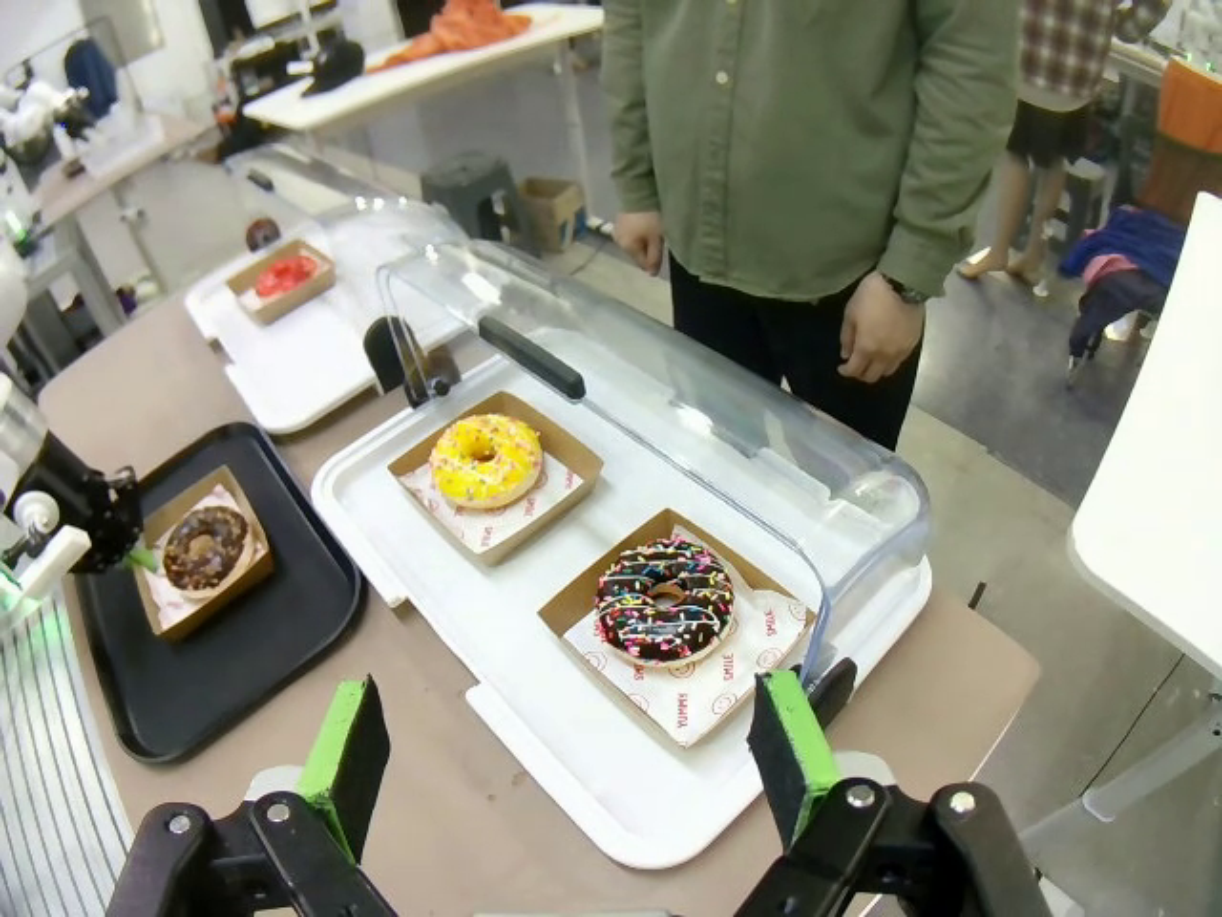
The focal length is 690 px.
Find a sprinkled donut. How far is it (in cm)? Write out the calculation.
Position in the image: (655, 635)
Opposite edges: (598, 602), (732, 602)
Size in the image = 732 - 598 = 134 px
Actual size ~ 8.9 cm
Depth = focal length * actual size / size in the image = 690 * 8.9 / 134 = 45.8 cm
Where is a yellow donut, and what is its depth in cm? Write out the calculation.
Position in the image: (485, 459)
Opposite edges: (430, 462), (541, 462)
Size in the image = 541 - 430 = 111 px
Actual size ~ 9.4 cm
Depth = focal length * actual size / size in the image = 690 * 9.4 / 111 = 58.4 cm
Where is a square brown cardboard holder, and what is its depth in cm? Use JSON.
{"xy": [558, 440], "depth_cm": 59.0}
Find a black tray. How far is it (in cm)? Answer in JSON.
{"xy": [176, 696], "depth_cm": 47.6}
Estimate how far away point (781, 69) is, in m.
0.537
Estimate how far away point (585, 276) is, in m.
2.560
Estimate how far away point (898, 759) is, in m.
0.397
